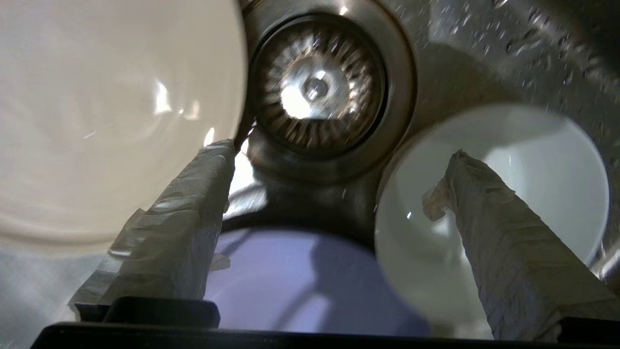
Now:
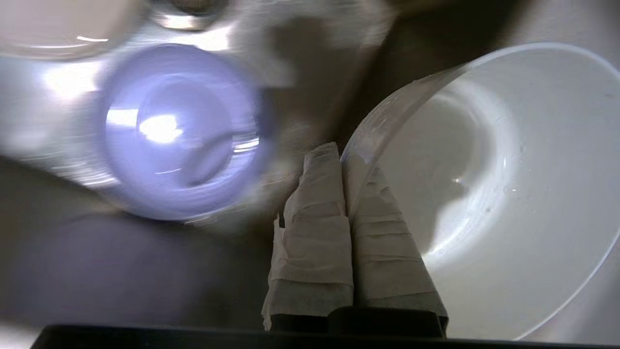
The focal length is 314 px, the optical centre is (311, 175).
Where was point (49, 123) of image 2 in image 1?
[40, 318]
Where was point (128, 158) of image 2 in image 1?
out of view
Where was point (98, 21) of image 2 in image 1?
[130, 176]
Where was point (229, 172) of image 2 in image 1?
out of view
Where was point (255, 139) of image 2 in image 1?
out of view
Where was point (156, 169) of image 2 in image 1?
out of view
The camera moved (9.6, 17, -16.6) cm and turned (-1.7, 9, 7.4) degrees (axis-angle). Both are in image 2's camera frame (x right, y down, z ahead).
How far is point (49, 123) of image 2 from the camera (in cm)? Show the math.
In image 1: (40, 318)
Lens distortion: small
Without the rotation = (40, 318) rotated by (1.7, -9, -7.4) degrees = (-29, 371)
Disparity in y = 371 - 123 = 248 px
Pixels from centre = 371 - 175 = 196 px
Depth = (focal length · move down - pixels from centre · move ahead) / disparity = (314 · 17 - 196 · (-16.6)) / 248 = (5338 - (-3253.6)) / 248 = 8591.6 / 248 = 34.6 cm
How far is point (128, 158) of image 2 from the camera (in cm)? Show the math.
In image 1: out of view, so can't triangulate
Depth ≈ 36.1 cm
